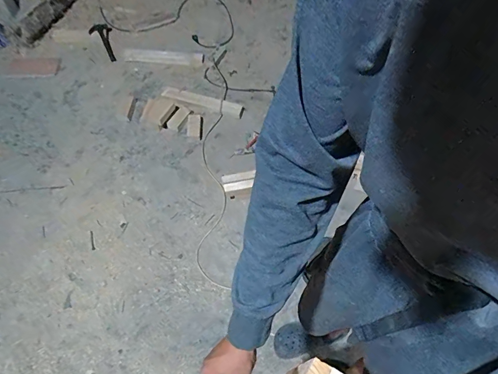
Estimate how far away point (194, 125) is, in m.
1.744
